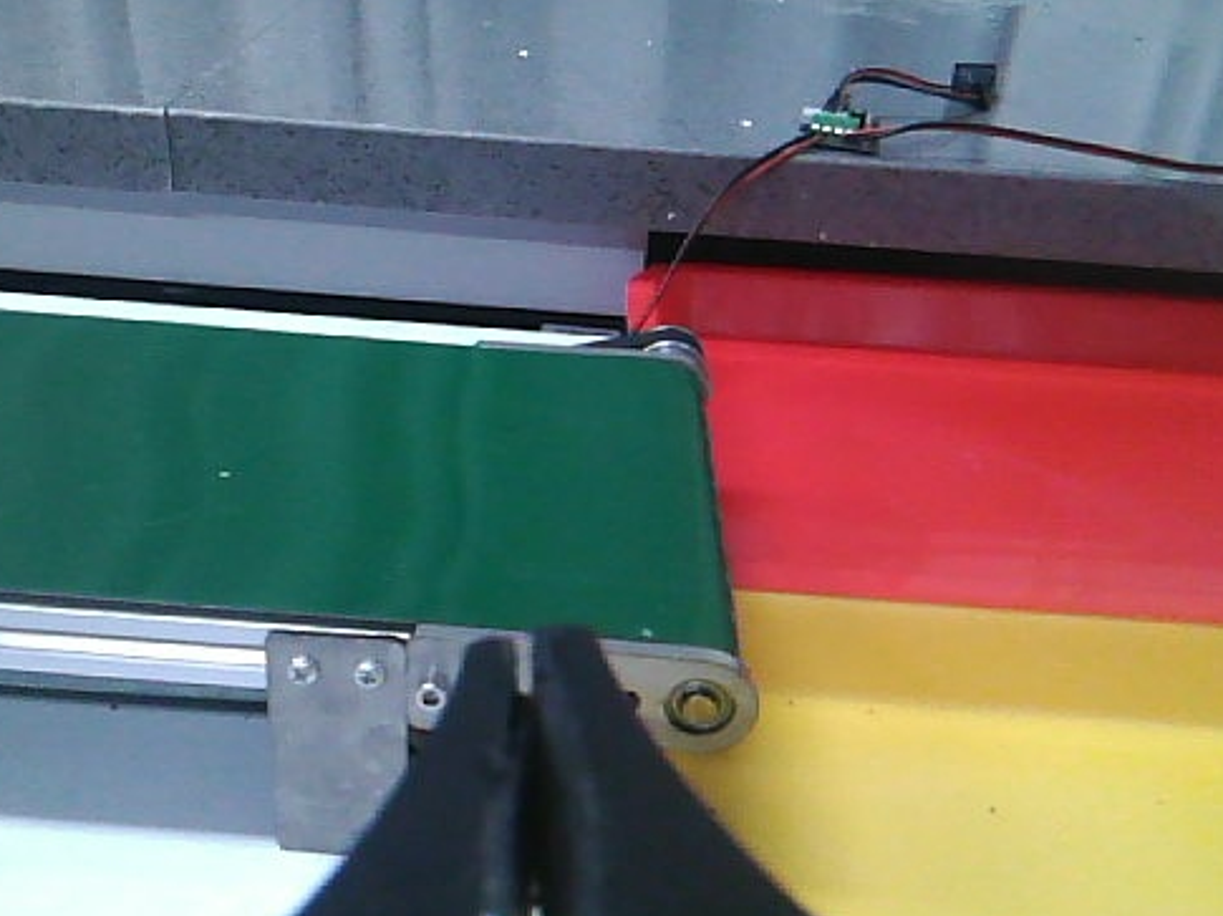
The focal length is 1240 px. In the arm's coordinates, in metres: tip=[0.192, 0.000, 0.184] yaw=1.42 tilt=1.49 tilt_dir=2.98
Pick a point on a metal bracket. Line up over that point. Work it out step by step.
Metal bracket: at (339, 717)
Going straight down, the gripper lands: below the image
Error right in the image ≈ -0.042 m
Error up in the image ≈ 0.143 m
Image right, in the arm's axes = (cos(yaw), sin(yaw)) = (cos(1.42), sin(1.42)) = (0.150, 0.989)
Image up, in the arm's axes = (-sin(yaw), cos(yaw)) = (-0.989, 0.150)
Move = error right × image right + error up × image up = -0.042 × (0.150, 0.989) + 0.143 × (-0.989, 0.150) = (-0.148, -0.020) m
Goal = tip + move = (0.192, 0.000) + (-0.148, -0.020) = (0.044, -0.020) m
Distance to move = √((-0.148)² + (-0.020)²) = 0.149 m
Already lined up (within 0.02 m)? 0.149 ≥ 0.02, so no
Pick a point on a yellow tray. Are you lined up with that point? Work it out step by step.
Yellow tray: at (1062, 818)
Going straight down, the gripper lands: below the image
Error right in the image ≈ 0.147 m
Error up in the image ≈ 0.163 m
Image right, in the arm's axes = (cos(yaw), sin(yaw)) = (cos(1.42), sin(1.42)) = (0.150, 0.989)
Image up, in the arm's axes = (-sin(yaw), cos(yaw)) = (-0.989, 0.150)
Move = error right × image right + error up × image up = 0.147 × (0.150, 0.989) + 0.163 × (-0.989, 0.150) = (-0.139, 0.170) m
Goal = tip + move = (0.192, 0.000) + (-0.139, 0.170) = (0.053, 0.170) m
Distance to move = √((-0.139)² + 0.170²) = 0.220 m
Lined up (within 0.02 m)? 0.220 ≥ 0.02, so no
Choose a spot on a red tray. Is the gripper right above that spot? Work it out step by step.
Red tray: at (1040, 447)
Going straight down, the gripper lands: below the image
Error right in the image ≈ 0.214 m
Error up in the image ≈ 0.361 m
Image right, in the arm's axes = (cos(yaw), sin(yaw)) = (cos(1.42), sin(1.42)) = (0.150, 0.989)
Image up, in the arm's axes = (-sin(yaw), cos(yaw)) = (-0.989, 0.150)
Move = error right × image right + error up × image up = 0.214 × (0.150, 0.989) + 0.361 × (-0.989, 0.150) = (-0.325, 0.266) m
Goal = tip + move = (0.192, 0.000) + (-0.325, 0.266) = (-0.133, 0.266) m
Distance to move = √((-0.325)² + 0.266²) = 0.420 m
Lined up (within 0.02 m)? 0.420 ≥ 0.02, so no
